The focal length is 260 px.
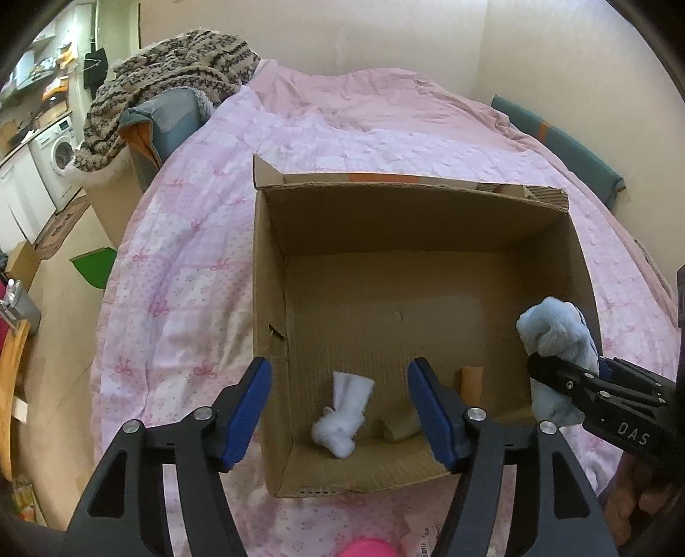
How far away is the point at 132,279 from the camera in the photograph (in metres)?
0.238

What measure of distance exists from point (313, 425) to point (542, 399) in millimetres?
174

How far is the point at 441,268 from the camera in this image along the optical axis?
0.854 ft

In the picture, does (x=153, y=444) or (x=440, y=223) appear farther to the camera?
(x=440, y=223)

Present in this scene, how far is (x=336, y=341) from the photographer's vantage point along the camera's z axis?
9.16 inches

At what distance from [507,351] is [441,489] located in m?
0.159

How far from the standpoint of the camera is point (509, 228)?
0.709 ft

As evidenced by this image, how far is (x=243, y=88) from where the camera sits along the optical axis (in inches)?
21.61

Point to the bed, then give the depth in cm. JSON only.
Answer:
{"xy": [180, 239], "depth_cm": 28.9}

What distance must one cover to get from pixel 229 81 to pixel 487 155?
2.759ft

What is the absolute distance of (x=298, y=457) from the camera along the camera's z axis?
161 millimetres

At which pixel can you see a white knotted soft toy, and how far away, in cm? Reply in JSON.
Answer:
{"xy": [340, 417], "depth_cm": 19.2}

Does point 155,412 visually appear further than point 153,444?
Yes

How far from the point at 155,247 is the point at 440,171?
570mm

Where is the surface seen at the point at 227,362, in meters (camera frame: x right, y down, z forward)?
(-0.108, 0.068, 0.232)

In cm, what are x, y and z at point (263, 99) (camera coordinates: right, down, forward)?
(-23.7, -60.1, 64.1)

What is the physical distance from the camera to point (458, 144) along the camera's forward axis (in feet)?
2.397

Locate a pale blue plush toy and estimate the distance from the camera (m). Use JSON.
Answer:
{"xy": [556, 339], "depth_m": 0.114}

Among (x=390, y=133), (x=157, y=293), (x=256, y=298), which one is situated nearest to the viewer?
(x=256, y=298)

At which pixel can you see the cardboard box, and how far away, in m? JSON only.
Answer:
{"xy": [410, 334], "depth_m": 0.238}

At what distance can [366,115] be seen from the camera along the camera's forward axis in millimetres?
856
